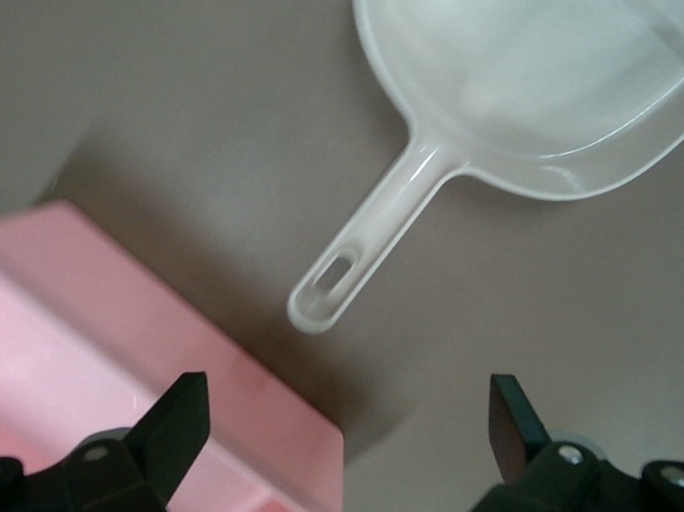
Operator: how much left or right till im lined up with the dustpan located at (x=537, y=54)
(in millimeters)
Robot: 113 millimeters right
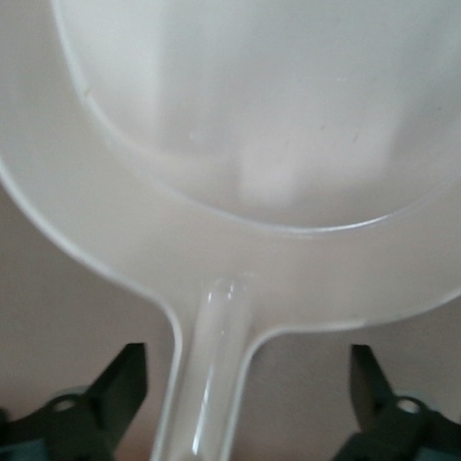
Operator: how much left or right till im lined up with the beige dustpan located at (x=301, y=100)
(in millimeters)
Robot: 23 millimeters right
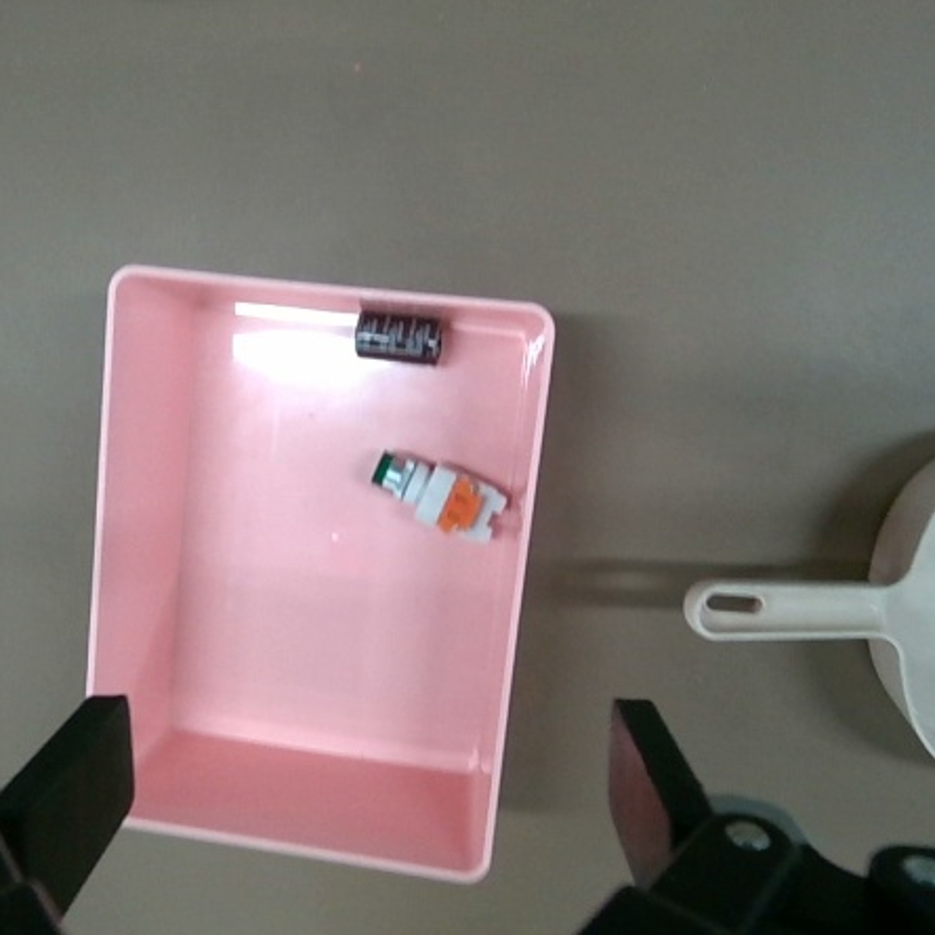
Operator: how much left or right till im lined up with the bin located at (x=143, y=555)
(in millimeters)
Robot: 165 millimeters left
